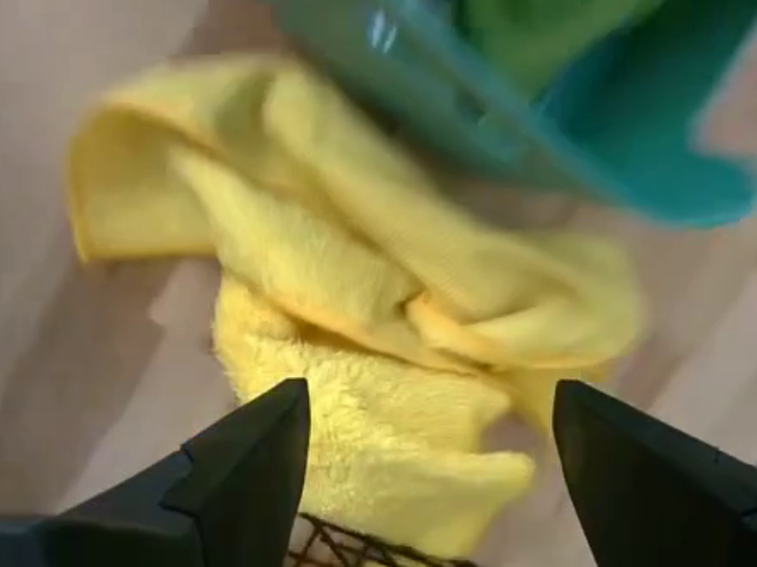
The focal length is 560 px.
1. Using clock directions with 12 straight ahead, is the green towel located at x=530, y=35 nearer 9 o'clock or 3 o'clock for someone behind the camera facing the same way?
3 o'clock
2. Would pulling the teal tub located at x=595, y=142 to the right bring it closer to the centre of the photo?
no
